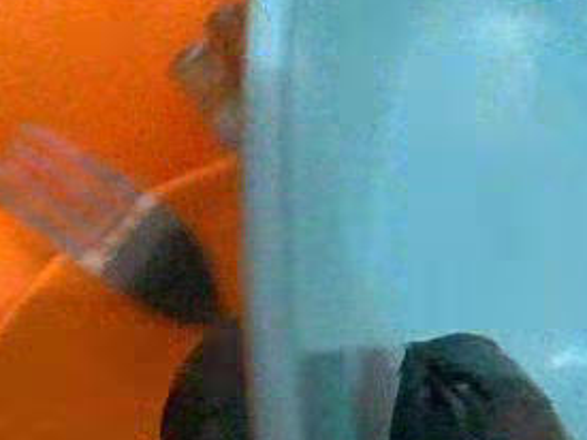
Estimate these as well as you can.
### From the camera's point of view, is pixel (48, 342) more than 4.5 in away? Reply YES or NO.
YES

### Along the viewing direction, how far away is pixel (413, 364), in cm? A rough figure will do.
9

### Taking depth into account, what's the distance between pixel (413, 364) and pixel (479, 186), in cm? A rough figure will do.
5

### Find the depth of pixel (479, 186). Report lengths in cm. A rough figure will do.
13

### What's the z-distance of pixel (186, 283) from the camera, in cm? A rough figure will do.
20

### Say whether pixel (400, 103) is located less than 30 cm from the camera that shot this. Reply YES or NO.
YES

